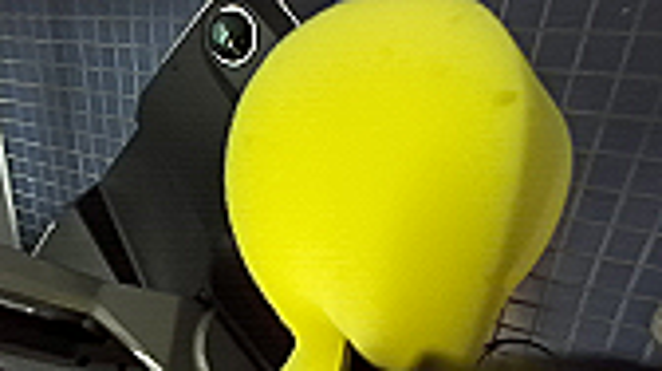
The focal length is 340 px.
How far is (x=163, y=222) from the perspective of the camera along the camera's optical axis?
44.7 centimetres

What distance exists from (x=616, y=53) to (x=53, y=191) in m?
1.24

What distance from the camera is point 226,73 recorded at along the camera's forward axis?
0.33 m

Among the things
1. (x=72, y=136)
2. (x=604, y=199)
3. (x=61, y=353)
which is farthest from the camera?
(x=72, y=136)

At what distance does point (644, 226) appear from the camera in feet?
1.61

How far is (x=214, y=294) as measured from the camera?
37.2 centimetres

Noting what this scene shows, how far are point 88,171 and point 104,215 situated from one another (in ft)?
1.48

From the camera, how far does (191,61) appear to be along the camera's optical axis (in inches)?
13.44

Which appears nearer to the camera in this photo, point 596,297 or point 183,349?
point 183,349

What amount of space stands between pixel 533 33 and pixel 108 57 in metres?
0.81

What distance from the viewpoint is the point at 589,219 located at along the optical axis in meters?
0.51

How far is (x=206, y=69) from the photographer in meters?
0.34

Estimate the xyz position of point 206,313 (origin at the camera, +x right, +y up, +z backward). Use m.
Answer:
(-0.121, -0.131, -0.361)

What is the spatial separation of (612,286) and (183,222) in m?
0.64

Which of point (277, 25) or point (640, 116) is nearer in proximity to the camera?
point (277, 25)

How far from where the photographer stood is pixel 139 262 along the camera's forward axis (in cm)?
48.4

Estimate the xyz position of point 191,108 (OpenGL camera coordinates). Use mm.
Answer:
(-135, 83, -355)

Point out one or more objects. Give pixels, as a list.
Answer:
- small bright yellow soft sponge (396,187)
